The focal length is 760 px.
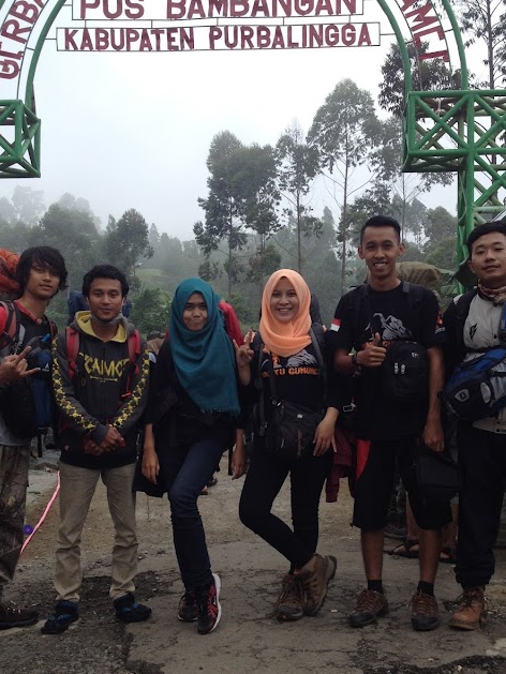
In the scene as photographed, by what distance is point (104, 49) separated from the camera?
811 centimetres

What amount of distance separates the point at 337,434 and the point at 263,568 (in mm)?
1521

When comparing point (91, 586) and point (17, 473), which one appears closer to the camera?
point (17, 473)

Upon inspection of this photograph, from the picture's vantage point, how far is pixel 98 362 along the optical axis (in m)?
3.91

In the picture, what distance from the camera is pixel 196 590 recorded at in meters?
3.75

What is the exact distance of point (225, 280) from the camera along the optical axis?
5567cm

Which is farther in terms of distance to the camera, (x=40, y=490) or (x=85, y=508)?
(x=40, y=490)

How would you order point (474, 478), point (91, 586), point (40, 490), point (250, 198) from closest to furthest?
1. point (474, 478)
2. point (91, 586)
3. point (40, 490)
4. point (250, 198)

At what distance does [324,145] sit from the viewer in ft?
120

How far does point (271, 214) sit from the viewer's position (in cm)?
3516

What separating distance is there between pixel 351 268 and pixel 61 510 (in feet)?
151

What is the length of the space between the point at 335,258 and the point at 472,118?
40662mm

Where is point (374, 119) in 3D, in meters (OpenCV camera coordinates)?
(5.71, -10.18, 36.08)

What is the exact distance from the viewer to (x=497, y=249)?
3.45 meters

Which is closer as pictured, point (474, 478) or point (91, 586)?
point (474, 478)

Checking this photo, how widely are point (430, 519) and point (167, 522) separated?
3717 mm

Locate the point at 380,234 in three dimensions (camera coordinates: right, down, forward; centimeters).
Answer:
(61, -49, 366)

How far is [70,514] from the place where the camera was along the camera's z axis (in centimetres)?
389

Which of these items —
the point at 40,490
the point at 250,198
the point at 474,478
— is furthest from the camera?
the point at 250,198

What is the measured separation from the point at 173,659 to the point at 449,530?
2218mm

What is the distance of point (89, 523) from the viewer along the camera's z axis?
697 centimetres

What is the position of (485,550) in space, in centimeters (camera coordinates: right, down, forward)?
(111, 102, 356)

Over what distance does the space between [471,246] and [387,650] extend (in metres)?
1.91
